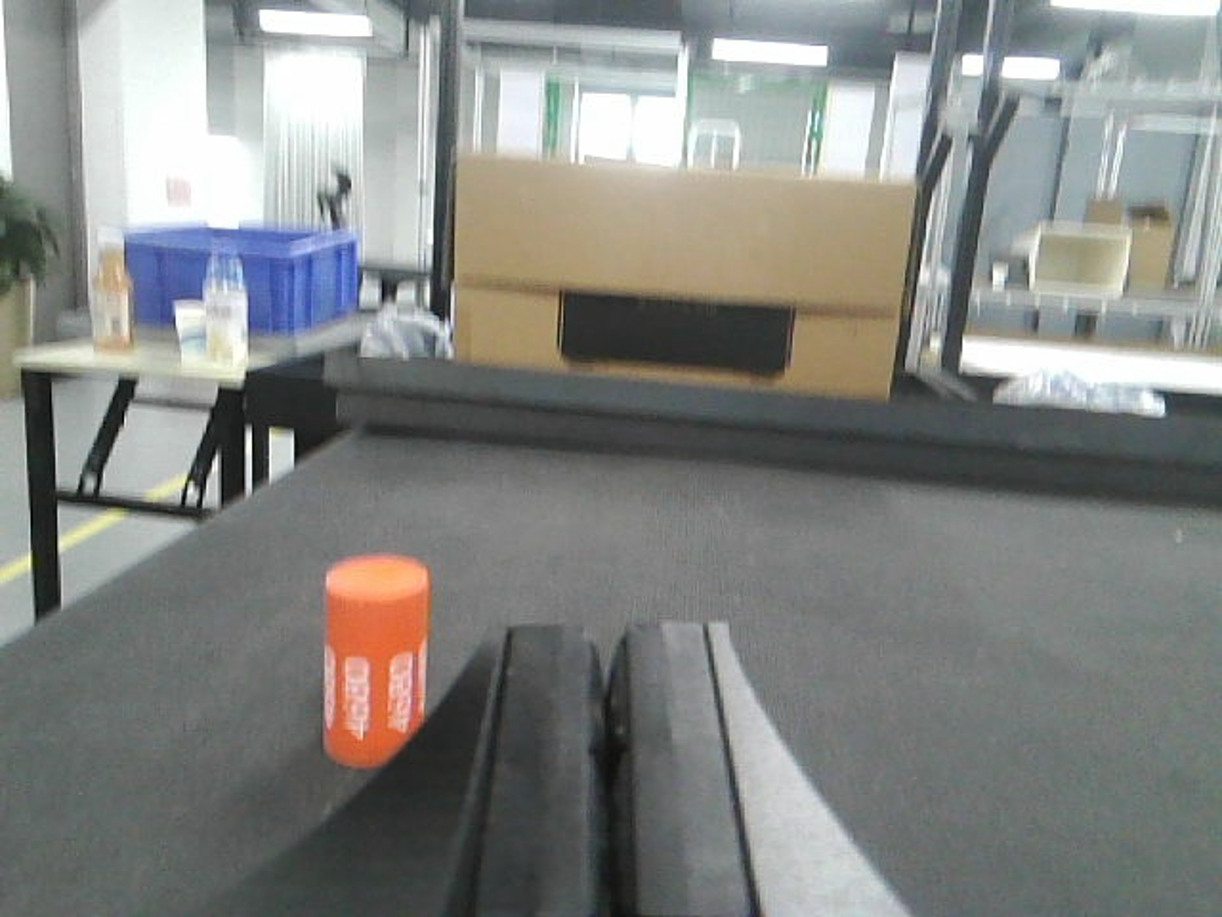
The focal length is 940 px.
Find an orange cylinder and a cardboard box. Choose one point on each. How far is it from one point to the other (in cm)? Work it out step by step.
Orange cylinder: pixel (375, 658), depth ~ 40.8 cm
Cardboard box: pixel (718, 237), depth ~ 93.6 cm
Gap across the image ~ 35.8 cm
Depth gap = 93.6 - 40.8 = 52.8 cm
Straight-line distance = sqrt(gap across the image**2 + depth gap**2) = sqrt(35.8**2 + 52.8**2) = 63.8 cm
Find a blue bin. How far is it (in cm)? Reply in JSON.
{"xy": [302, 272], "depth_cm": 163.8}
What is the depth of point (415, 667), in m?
0.421
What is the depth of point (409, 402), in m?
0.981
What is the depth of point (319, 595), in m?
0.593
